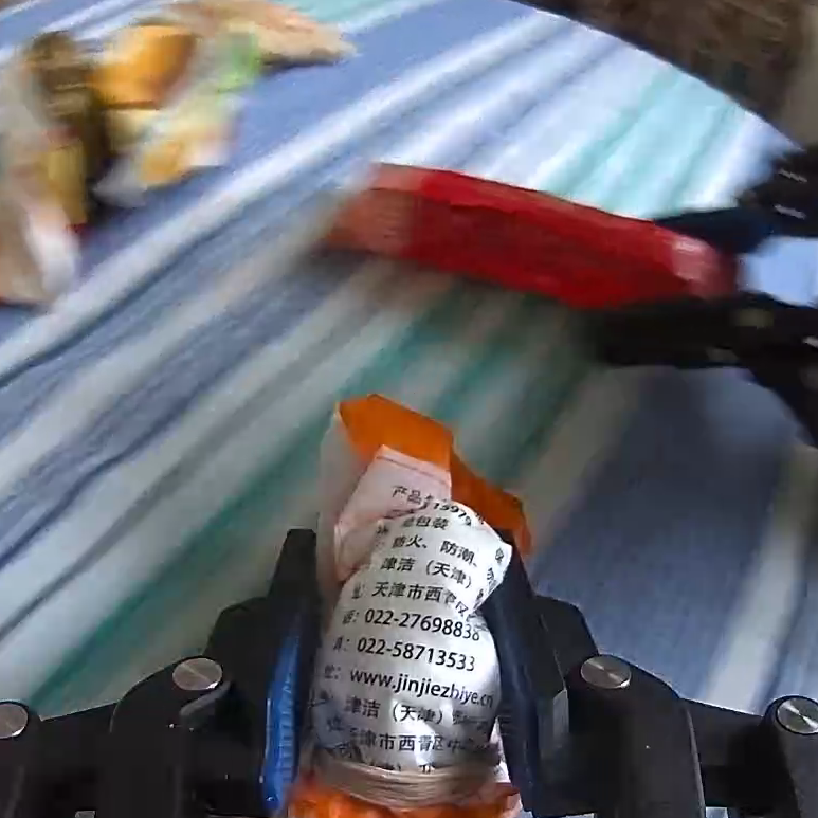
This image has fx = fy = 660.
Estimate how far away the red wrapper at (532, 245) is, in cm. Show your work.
Real span ~ 3.0 cm
Opposite edges: (521, 292), (545, 193)
Apparent span = sqrt((545 - 521)**2 + (292 - 193)**2) = 102 px
Depth = focal length * real span / apparent span = 660 * 3.0 / 102 = 19.4 cm
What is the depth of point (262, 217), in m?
0.209
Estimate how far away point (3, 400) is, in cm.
15.5
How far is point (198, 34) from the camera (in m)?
0.200
